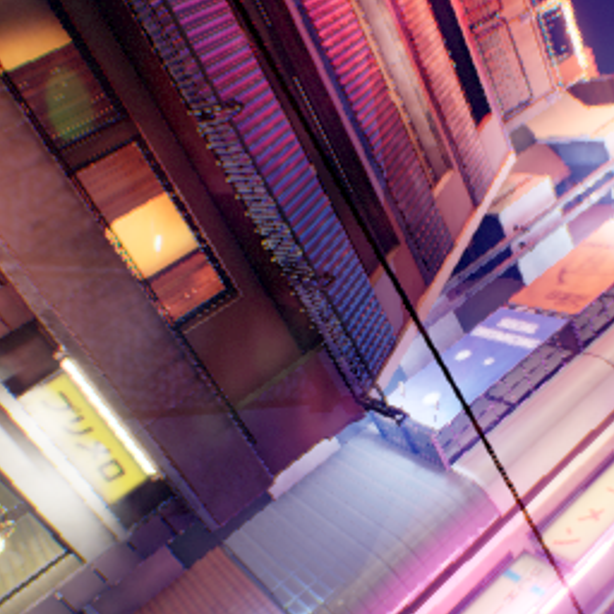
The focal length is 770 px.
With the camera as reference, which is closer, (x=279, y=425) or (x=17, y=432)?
(x=17, y=432)

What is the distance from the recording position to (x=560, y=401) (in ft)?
54.4

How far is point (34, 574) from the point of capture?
39.4 ft

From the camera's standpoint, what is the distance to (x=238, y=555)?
17.6 m

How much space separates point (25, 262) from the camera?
34.3 feet

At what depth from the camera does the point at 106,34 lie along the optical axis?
1188cm

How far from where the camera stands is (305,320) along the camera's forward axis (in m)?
12.6

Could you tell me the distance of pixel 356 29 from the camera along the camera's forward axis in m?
15.3

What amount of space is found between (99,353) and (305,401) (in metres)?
3.20

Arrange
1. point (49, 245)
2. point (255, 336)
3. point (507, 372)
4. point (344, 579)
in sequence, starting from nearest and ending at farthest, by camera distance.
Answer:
point (49, 245) < point (255, 336) < point (344, 579) < point (507, 372)

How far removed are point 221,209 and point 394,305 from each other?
11.9ft

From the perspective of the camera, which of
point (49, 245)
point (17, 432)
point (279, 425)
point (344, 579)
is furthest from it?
point (344, 579)

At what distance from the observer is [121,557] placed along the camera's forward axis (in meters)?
12.3

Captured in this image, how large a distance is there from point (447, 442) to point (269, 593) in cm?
503

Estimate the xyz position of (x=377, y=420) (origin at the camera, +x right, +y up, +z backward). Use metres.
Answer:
(1.79, -2.82, -18.64)

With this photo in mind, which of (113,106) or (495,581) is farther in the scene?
(495,581)

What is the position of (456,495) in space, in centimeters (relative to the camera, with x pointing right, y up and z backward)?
(317, -398, -1558)

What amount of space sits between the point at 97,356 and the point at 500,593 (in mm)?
9194

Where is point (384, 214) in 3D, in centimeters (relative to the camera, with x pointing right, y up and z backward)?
(157, 173, -1492)

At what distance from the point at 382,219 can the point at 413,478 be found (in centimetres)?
581

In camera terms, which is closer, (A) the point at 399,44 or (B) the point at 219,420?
(B) the point at 219,420

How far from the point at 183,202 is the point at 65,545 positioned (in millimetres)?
5477

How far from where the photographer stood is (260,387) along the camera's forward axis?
13416 millimetres
